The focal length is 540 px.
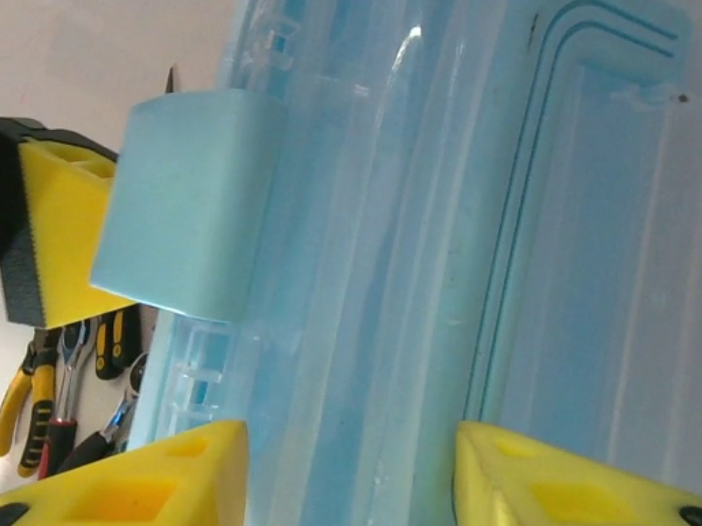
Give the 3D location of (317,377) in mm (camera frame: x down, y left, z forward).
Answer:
(21, 6, 100)

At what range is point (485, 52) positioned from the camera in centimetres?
10.1

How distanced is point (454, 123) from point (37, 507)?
87mm

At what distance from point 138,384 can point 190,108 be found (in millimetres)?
269

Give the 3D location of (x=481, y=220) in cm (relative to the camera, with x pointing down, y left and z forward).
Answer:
(-0.8, -2.4, 9.8)

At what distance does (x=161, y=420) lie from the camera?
0.111m

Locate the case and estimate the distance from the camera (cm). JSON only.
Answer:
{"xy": [458, 202], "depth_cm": 9.7}

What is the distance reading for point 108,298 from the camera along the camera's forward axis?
0.159m

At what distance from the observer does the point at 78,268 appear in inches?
6.24

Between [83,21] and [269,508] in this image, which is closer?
[269,508]

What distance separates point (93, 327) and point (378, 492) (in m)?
0.367

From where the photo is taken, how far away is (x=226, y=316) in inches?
4.25

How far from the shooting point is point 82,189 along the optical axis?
0.150 metres

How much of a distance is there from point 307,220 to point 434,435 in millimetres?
47

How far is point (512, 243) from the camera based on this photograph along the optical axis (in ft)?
0.330

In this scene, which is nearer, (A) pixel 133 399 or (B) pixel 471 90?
(B) pixel 471 90

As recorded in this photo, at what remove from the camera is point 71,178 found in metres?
0.150

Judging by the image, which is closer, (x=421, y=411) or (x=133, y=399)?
(x=421, y=411)
